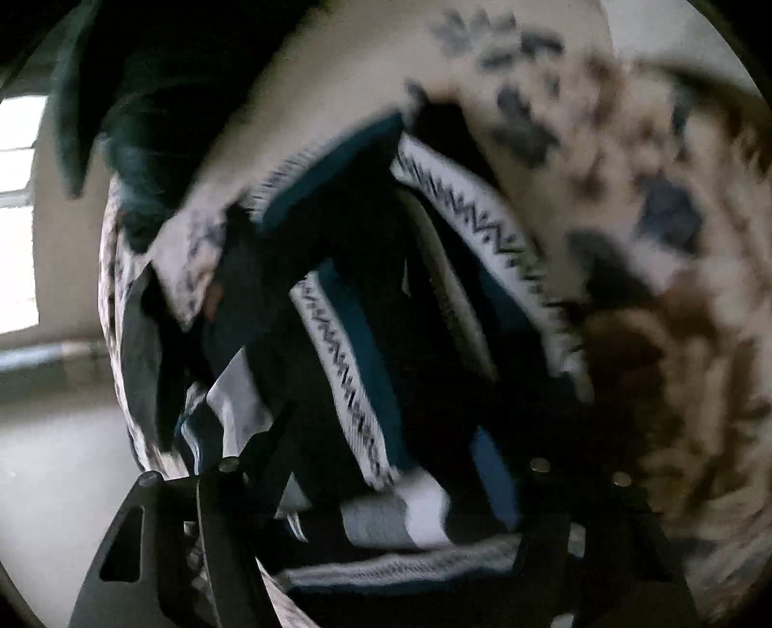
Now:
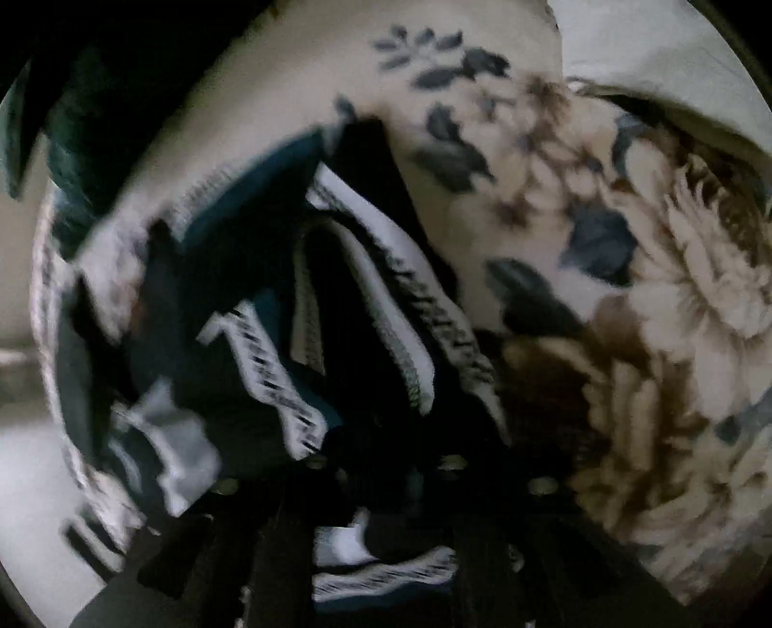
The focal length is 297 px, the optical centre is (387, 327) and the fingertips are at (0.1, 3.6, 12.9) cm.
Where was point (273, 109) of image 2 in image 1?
[345, 96]
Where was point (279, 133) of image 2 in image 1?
[354, 117]
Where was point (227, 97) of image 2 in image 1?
[292, 89]
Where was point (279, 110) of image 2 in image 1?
[351, 96]
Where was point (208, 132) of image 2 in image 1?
[277, 122]
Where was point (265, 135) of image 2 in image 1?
[339, 120]
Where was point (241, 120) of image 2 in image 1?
[311, 108]
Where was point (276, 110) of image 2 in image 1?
[348, 96]
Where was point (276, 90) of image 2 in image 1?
[342, 79]
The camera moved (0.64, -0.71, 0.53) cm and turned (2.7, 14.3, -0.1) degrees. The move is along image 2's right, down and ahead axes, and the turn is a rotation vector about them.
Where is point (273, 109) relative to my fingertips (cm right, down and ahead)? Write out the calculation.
In image 1: (345, 96)
Lens distortion: too large to triangulate
Estimated depth ~ 13.9 cm
Right of the camera ~ -7.2 cm
Down from the camera ~ -13.7 cm
From the fingertips = (right, down, depth) - fingertips = (-7.2, -13.7, 13.9) - (0.1, 3.6, 12.9) = (-7.3, -17.3, 1.0) cm
Between the fingers? no
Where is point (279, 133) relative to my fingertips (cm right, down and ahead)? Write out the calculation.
In image 1: (354, 117)
Lens distortion: too large to triangulate
Estimated depth ~ 13.9 cm
Right of the camera ~ -6.4 cm
Down from the camera ~ -11.5 cm
From the fingertips = (right, down, depth) - fingertips = (-6.4, -11.5, 13.9) - (0.1, 3.6, 12.9) = (-6.5, -15.1, 1.0) cm
Between the fingers? no
